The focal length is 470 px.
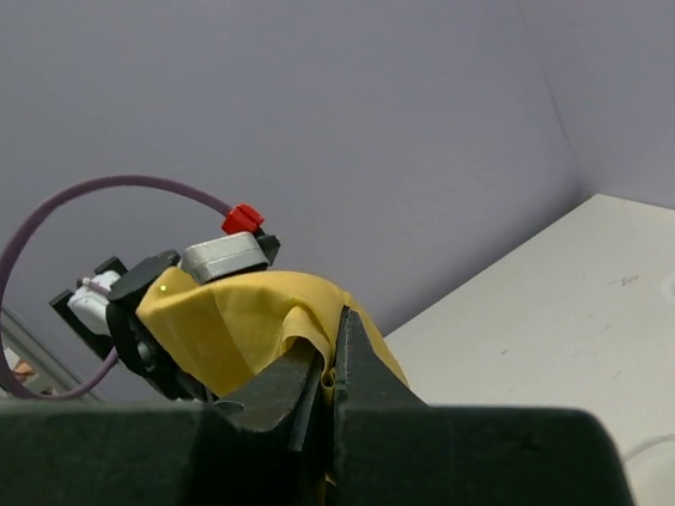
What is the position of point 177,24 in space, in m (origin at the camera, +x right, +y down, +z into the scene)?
(-0.240, -0.343, 0.717)

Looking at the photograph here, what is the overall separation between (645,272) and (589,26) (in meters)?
0.392

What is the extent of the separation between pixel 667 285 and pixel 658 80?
0.335 m

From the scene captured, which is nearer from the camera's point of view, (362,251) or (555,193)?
(362,251)

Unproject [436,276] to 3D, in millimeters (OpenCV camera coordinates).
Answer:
(200, 48, 945)

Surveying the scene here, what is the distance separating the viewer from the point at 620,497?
0.097ft

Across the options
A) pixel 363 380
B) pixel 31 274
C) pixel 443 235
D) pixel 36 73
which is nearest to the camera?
pixel 363 380

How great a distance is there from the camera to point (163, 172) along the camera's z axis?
766 mm

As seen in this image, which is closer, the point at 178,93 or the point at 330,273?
the point at 178,93

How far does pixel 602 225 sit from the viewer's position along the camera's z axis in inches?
32.96

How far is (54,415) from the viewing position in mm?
34

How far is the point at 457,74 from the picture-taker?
849 mm

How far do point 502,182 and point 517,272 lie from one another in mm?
191

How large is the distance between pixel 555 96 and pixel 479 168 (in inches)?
7.85

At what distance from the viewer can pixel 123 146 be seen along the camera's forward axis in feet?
2.434

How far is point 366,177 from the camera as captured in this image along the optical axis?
33.66 inches

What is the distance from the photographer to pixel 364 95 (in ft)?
2.676

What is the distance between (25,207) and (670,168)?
3.315 ft

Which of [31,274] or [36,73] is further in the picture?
[31,274]

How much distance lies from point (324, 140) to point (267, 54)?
6.45 inches

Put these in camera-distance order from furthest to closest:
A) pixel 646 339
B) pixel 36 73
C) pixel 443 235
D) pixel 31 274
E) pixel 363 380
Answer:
pixel 443 235
pixel 31 274
pixel 36 73
pixel 646 339
pixel 363 380

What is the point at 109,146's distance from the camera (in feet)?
2.419

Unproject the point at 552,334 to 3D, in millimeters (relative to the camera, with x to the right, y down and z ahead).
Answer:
(320, 121, 685)
